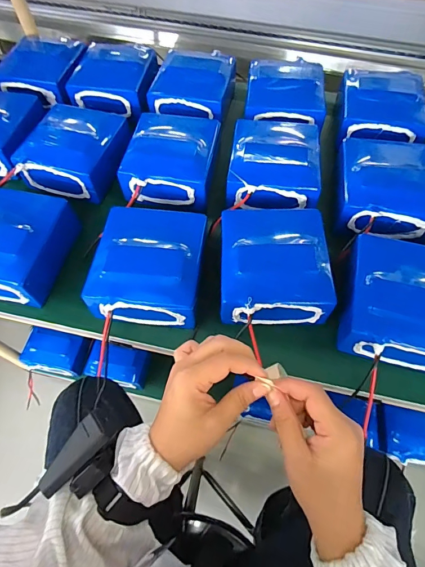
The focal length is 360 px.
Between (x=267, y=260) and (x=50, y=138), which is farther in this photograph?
(x=50, y=138)

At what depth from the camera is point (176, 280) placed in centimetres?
45.3

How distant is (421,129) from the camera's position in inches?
22.97

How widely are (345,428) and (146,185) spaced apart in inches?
16.23

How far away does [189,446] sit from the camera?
1.020 feet

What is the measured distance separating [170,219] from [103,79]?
0.376 meters

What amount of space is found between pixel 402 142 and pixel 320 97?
0.162 m

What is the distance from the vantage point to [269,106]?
2.033 ft

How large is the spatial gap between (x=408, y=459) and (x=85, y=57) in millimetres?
1061

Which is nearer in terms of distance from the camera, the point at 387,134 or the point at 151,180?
the point at 151,180

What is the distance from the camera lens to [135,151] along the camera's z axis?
1.799ft

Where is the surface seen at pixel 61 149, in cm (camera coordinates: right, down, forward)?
(-25.1, -22.5, 58.0)

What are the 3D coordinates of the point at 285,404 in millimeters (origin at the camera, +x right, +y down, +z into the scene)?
(63, 102, 319)

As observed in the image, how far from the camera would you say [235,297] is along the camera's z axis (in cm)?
43.9

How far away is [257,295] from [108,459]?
0.229 metres

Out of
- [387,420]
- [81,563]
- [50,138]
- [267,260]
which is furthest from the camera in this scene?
[387,420]

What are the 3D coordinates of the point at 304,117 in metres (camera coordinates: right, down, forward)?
(0.160, -0.291, 0.603)

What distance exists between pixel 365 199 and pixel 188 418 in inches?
15.07

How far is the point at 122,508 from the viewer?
1.028ft

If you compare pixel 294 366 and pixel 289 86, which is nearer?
pixel 294 366

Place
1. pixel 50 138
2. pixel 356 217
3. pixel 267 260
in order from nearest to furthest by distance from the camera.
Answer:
pixel 267 260, pixel 356 217, pixel 50 138

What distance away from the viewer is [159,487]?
0.313 m

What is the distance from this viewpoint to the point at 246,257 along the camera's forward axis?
0.457 metres
